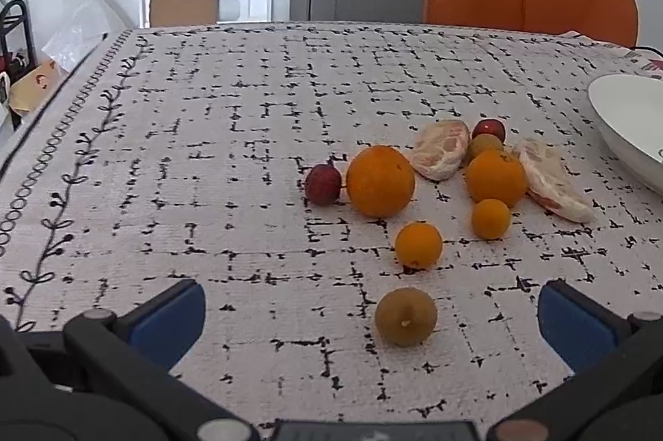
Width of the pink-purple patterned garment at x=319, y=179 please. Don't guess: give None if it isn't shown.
None

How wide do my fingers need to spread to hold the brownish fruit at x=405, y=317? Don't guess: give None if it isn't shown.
2.8 cm

